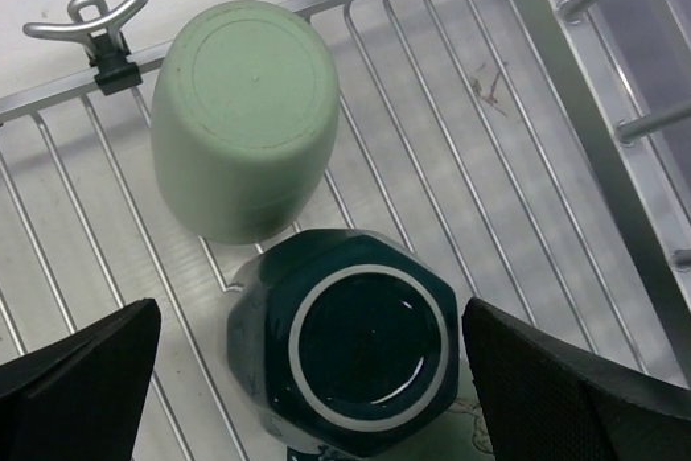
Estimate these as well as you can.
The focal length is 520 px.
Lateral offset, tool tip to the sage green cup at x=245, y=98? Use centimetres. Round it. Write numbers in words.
two centimetres to the left
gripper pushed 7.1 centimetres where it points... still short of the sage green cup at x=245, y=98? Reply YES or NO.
NO
